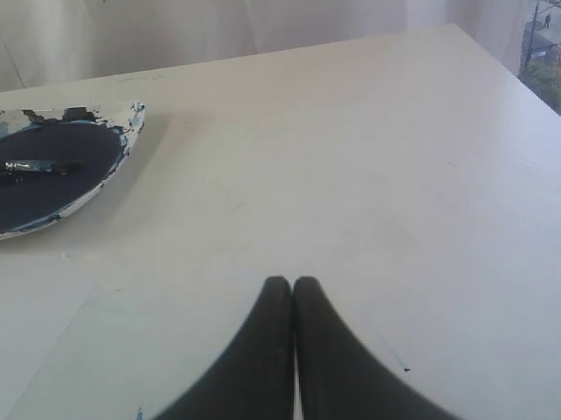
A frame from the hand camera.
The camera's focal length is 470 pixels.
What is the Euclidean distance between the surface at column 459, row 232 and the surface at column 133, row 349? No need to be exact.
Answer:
Around 24 cm.
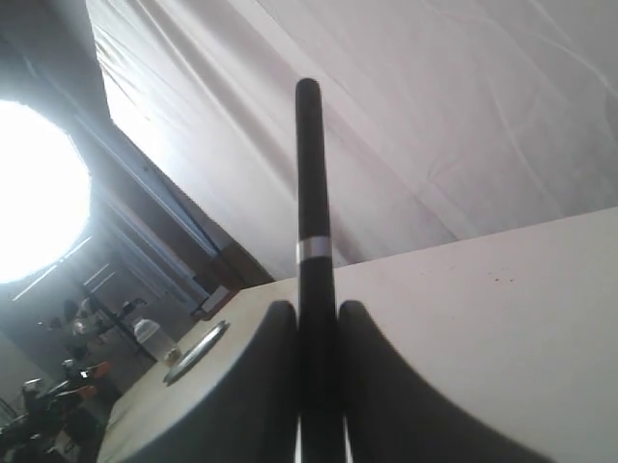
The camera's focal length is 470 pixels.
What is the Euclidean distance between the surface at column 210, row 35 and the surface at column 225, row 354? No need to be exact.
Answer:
Around 72 cm.
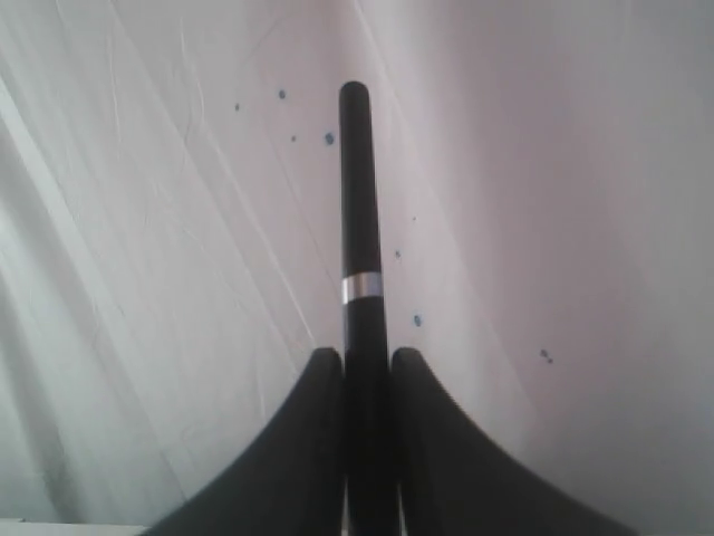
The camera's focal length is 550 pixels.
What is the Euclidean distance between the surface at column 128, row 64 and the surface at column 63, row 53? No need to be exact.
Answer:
Around 13 cm.
